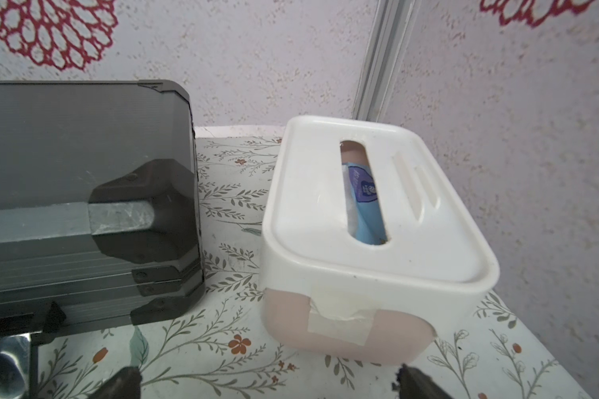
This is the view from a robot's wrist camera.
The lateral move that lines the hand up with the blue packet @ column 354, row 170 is 6.6 centimeters to the right.
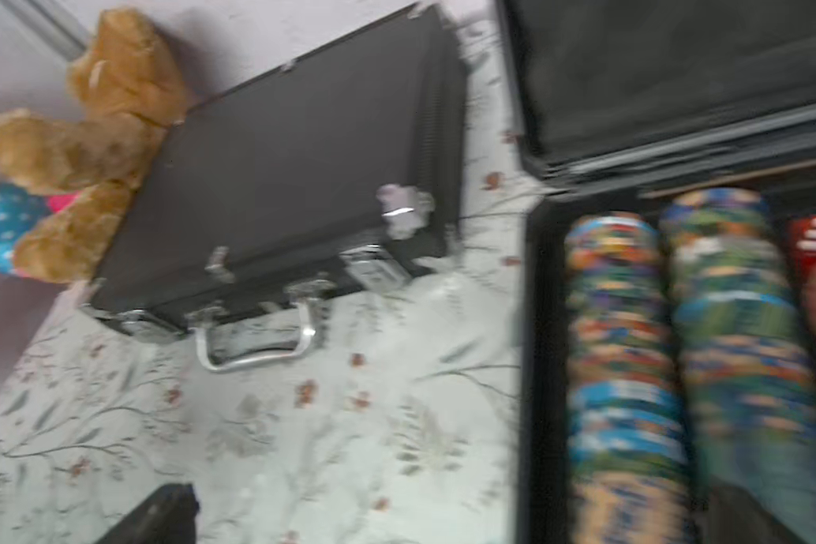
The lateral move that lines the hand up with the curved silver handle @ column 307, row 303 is 9.7 centimeters to the left.
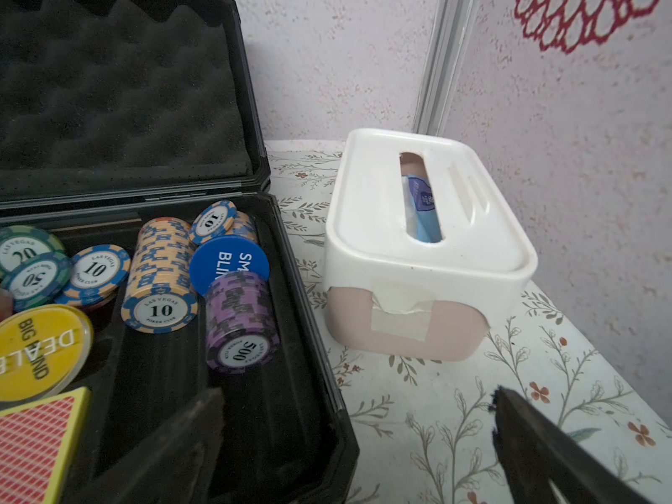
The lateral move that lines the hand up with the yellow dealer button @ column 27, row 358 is 17.4 centimeters to the left.
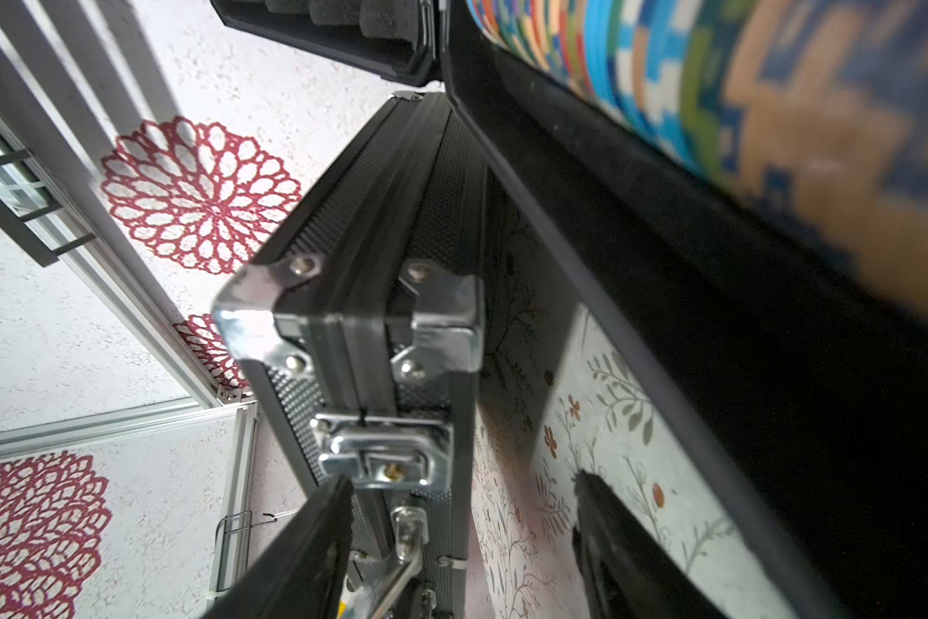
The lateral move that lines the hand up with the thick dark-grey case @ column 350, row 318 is 2.7 centimeters to the left.
